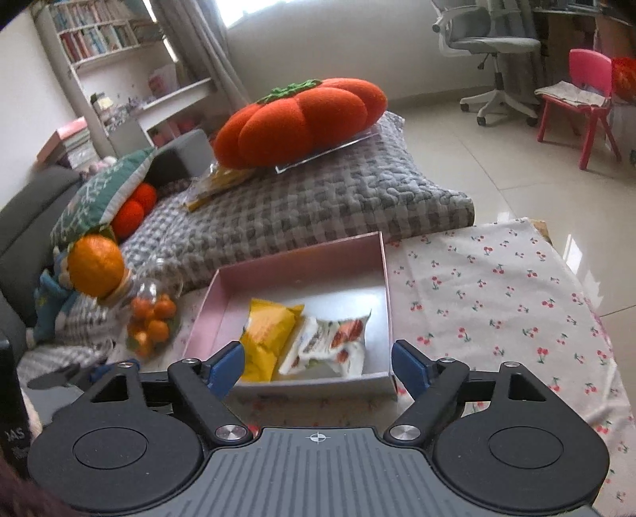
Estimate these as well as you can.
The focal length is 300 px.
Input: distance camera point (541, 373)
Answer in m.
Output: Somewhere near 0.211m.
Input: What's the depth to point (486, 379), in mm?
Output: The depth is 78mm.
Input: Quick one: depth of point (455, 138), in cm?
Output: Approximately 127.8cm.
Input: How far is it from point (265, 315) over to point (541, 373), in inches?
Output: About 11.9in apart.
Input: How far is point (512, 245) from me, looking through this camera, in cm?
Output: Depth: 32.8cm.
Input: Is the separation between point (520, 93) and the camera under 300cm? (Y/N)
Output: Y.
